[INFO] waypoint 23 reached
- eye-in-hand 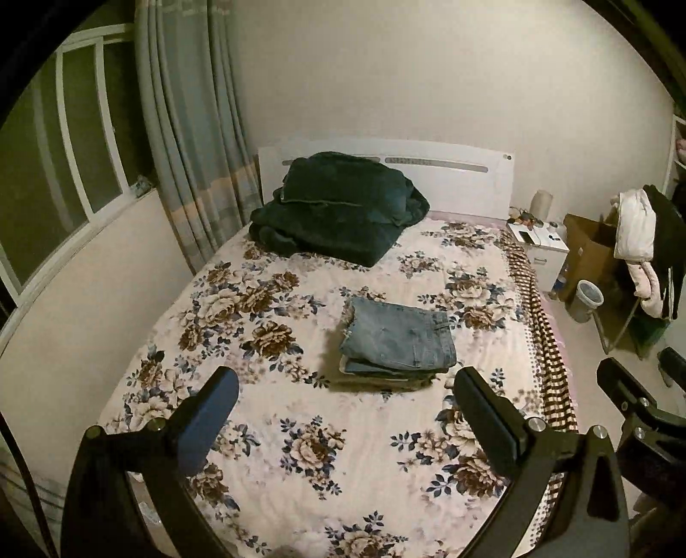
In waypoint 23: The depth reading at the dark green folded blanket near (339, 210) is 129.4cm.
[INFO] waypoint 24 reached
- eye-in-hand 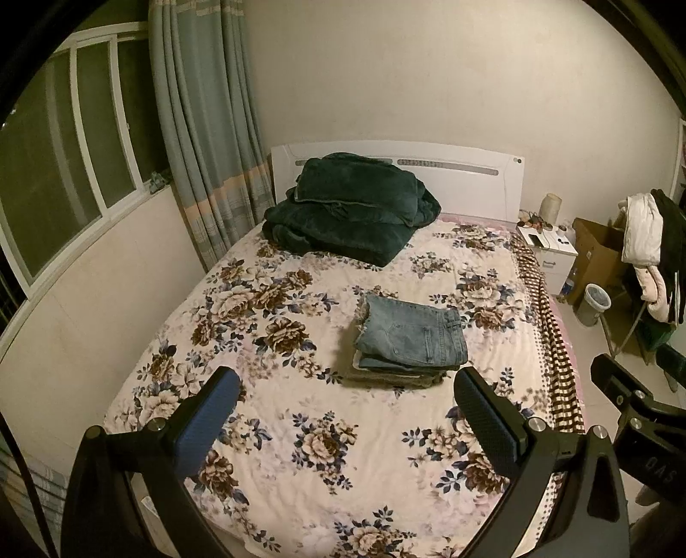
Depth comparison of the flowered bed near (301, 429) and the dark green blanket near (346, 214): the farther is the dark green blanket.
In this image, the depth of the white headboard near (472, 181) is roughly 149.7cm.
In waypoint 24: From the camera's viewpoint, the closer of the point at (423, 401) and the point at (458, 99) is the point at (423, 401).
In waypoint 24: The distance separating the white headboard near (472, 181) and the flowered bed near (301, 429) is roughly 171.2cm.
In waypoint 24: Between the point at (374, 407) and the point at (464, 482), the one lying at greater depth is the point at (374, 407).
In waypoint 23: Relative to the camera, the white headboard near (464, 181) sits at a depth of 150.7cm.
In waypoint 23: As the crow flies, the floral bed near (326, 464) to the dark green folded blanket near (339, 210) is 111.9cm.
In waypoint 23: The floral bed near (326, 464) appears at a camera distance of 59.2cm.
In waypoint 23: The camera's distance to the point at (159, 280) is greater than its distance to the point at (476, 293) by 19.0cm.
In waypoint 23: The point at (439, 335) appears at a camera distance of 70.0cm.
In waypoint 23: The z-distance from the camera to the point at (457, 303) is 100.1cm.
